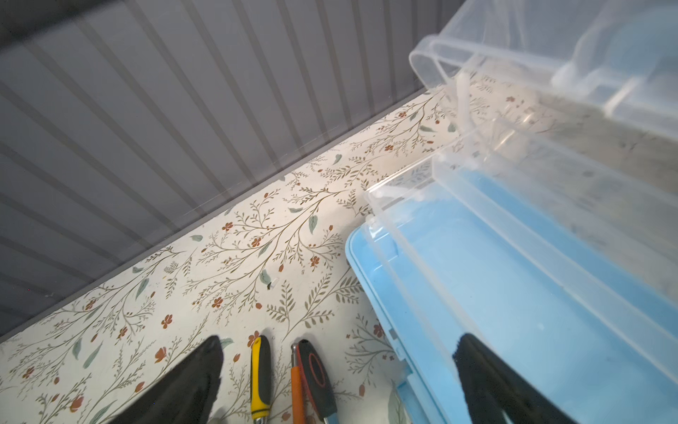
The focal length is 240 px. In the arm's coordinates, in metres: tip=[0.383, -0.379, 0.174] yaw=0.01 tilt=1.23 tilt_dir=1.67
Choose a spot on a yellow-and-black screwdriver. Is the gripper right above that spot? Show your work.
Yellow-and-black screwdriver: at (260, 374)
Where the gripper would land: (385, 403)
Error right in the image ~ -0.116 m
Error up in the image ~ 0.025 m
Image right, in the arm's axes = (cos(yaw), sin(yaw)) = (cos(0.01), sin(0.01)) = (1.000, 0.010)
Image up, in the arm's axes = (-sin(yaw), cos(yaw)) = (-0.010, 1.000)
Move = error right * image right + error up * image up = -0.116 * (1.000, 0.010) + 0.025 * (-0.010, 1.000) = (-0.116, 0.024) m
New position = tip + move = (0.383, -0.379) + (-0.116, 0.024) = (0.267, -0.355) m
Distance to move = sqrt((-0.116)**2 + 0.024**2) = 0.118 m
Lined up (within 0.02 m)? 0.118 >= 0.02, so no
